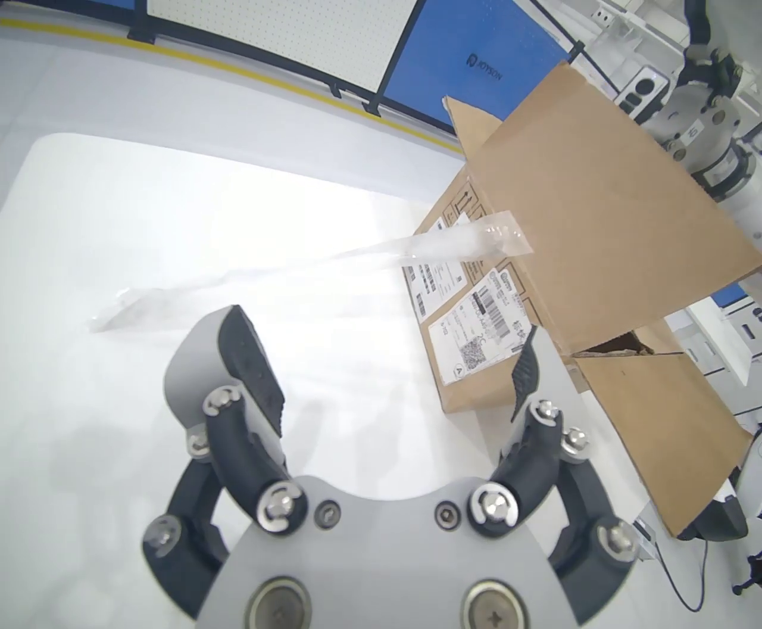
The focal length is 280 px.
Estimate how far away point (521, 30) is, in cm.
201.9
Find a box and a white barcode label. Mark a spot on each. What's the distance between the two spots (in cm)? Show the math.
Box: at (625, 236), depth ≈ 20.2 cm
White barcode label: at (485, 328), depth ≈ 30.3 cm
Difference in the image plane ≈ 10.1 cm
Depth difference = 30.3 - 20.2 = 10.1 cm
Straight-line distance = √(difference in the image plane² + depth difference²) = √(10.1² + 10.1²) = 14.3 cm
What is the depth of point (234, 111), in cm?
146.1
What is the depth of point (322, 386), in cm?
28.8
